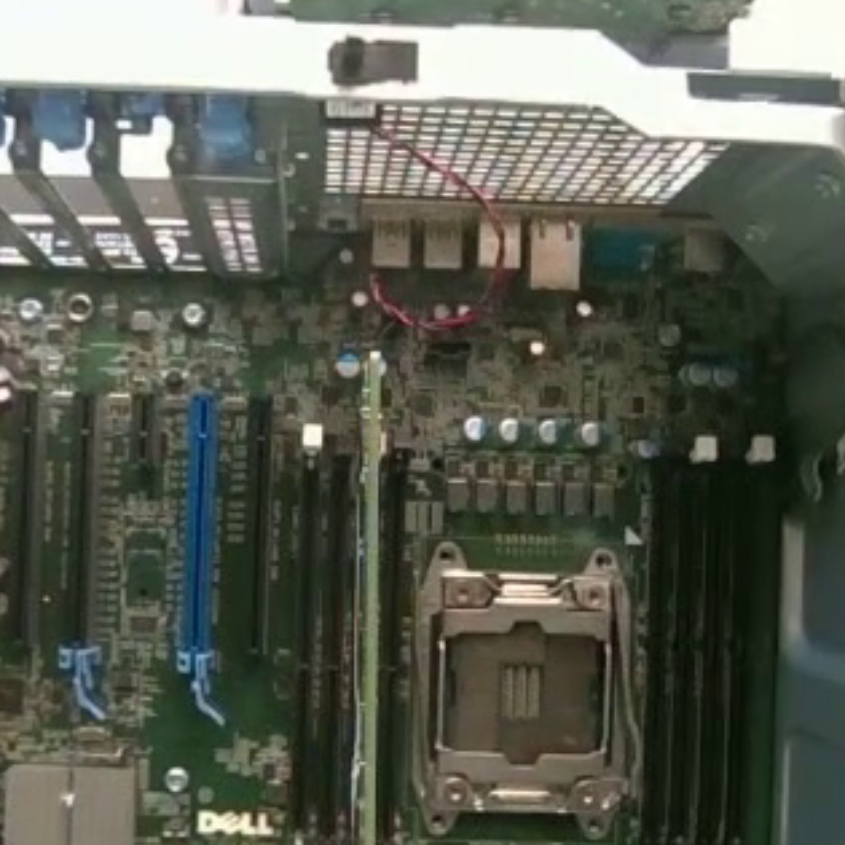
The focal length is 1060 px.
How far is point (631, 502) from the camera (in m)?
0.377
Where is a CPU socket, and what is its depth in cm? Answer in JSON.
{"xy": [521, 680], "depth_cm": 37.3}
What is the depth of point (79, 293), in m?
0.378
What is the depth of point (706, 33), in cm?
35.4
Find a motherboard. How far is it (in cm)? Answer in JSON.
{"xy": [301, 586], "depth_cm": 37.3}
